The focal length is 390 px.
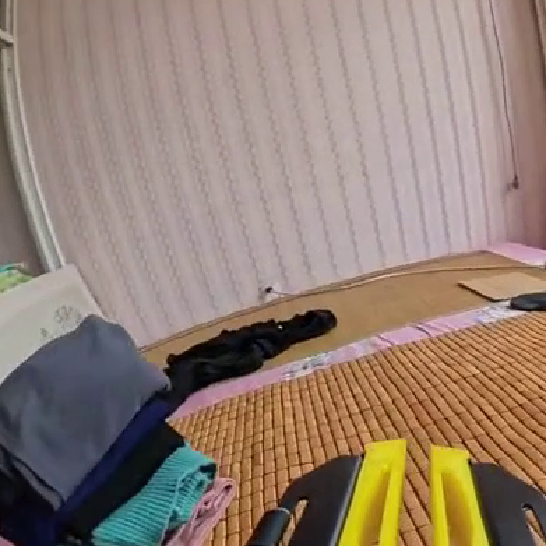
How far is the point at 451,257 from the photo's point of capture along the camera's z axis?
179.0 cm

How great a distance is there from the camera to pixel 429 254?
1881 mm

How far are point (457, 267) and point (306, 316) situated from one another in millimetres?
747

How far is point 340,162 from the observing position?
6.015 ft

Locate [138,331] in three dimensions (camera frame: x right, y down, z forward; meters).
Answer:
(-0.649, 0.235, 1.928)

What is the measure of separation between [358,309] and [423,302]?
0.229 m

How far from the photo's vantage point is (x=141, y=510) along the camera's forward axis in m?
0.426

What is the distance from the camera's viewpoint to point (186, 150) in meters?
1.825

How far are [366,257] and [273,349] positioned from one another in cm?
89.6

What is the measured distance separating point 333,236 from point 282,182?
13.24 inches

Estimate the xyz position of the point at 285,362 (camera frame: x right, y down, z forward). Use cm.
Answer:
(3.2, 24.0, 108.1)

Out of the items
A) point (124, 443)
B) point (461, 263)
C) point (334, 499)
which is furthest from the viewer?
point (461, 263)

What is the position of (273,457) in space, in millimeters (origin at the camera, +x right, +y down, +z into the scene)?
(-11, 307, 636)

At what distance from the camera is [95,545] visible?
38.6cm

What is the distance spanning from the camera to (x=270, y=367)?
1.076 metres

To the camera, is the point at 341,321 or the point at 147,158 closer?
the point at 341,321

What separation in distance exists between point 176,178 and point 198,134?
0.205m

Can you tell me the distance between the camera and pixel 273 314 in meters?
1.611

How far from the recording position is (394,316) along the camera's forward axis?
1167 mm

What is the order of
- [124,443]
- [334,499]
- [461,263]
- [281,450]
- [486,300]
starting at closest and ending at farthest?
[334,499] → [124,443] → [281,450] → [486,300] → [461,263]

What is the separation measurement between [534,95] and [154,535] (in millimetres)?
2349

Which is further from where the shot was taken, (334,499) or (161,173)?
(161,173)
